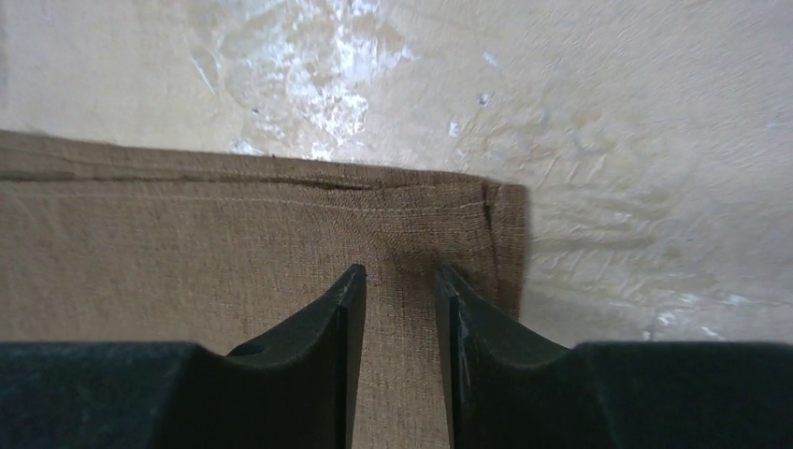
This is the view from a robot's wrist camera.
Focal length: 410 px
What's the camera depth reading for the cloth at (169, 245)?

about 20.3 cm

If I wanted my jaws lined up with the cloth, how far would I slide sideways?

left 11.6 cm

